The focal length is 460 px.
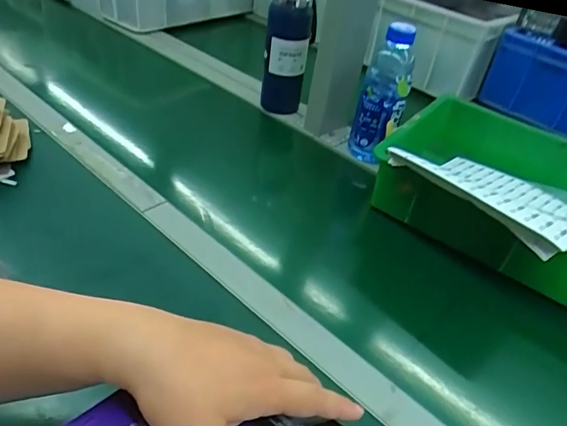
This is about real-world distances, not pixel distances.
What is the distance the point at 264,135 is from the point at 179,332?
2.269 ft

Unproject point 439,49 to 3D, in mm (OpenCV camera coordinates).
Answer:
(324, -340, 953)

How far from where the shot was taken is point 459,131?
75.2cm

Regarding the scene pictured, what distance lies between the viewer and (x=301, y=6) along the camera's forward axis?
2.455ft

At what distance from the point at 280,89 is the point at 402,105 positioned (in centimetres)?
23.7

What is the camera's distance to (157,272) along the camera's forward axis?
1.845ft

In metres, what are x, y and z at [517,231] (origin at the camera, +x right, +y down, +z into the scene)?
(0.244, 0.019, 0.478)

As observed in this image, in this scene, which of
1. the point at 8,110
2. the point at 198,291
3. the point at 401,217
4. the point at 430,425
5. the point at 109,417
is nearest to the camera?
the point at 109,417

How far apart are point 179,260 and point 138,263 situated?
63 millimetres

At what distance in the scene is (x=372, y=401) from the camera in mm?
428

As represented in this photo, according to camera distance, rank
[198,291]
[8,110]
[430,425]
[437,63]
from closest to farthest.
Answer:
[430,425], [198,291], [8,110], [437,63]

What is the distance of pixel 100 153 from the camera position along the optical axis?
682mm

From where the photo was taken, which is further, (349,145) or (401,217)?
(349,145)

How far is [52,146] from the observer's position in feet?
2.23

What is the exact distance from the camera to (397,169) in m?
0.58

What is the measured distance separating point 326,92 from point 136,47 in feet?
1.75

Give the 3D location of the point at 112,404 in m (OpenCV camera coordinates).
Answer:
(-0.113, 0.127, 0.302)

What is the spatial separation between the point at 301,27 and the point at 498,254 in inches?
18.66

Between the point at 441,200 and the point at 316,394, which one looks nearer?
the point at 316,394

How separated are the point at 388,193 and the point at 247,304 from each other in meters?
0.25

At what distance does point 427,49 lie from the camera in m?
0.94

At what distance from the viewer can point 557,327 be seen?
1.920 feet
